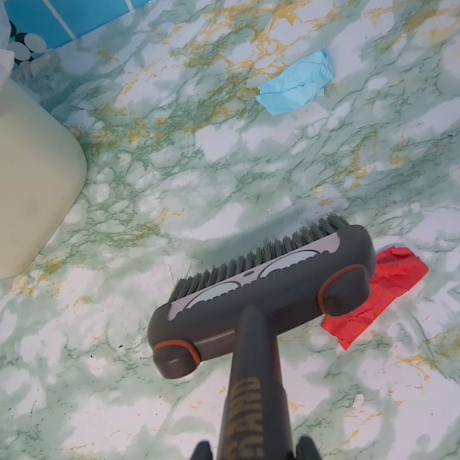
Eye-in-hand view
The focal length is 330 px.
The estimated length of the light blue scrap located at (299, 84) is 3 inches.
